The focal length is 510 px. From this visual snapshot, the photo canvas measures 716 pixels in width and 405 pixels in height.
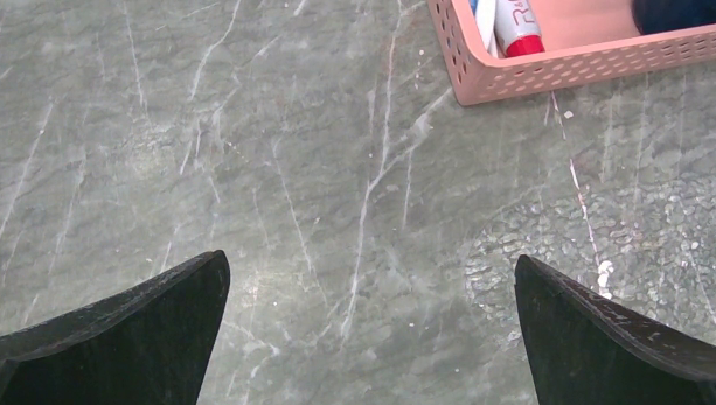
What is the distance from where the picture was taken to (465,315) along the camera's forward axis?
355mm

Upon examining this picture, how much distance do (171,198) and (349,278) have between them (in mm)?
136

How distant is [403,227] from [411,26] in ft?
0.535

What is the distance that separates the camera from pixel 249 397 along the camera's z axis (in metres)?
0.334

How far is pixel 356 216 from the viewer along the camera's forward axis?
36.5 cm

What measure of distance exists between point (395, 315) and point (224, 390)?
0.123 metres

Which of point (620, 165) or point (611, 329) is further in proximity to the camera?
point (620, 165)

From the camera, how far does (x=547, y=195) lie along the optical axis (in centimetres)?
37.9

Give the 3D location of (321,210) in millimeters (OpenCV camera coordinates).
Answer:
(-25, 6, 364)

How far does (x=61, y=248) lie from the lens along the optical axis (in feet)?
1.134

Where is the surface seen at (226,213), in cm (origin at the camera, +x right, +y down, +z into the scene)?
(-9.1, 0.7, 35.9)

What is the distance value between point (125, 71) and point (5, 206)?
12.1 centimetres

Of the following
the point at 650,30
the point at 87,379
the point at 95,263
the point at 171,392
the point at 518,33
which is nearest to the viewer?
the point at 87,379

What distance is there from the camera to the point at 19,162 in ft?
1.167

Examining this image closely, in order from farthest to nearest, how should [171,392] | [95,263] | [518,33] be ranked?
[518,33]
[95,263]
[171,392]

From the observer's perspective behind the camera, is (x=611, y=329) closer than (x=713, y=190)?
Yes

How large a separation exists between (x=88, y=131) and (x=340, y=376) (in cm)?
24.5

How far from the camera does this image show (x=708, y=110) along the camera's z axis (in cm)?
40.7

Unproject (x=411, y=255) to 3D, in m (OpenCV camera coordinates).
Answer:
(0.039, 0.038, 0.362)

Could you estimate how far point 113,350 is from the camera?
92 mm

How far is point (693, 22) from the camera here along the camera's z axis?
0.367 metres

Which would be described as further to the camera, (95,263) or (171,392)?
(95,263)
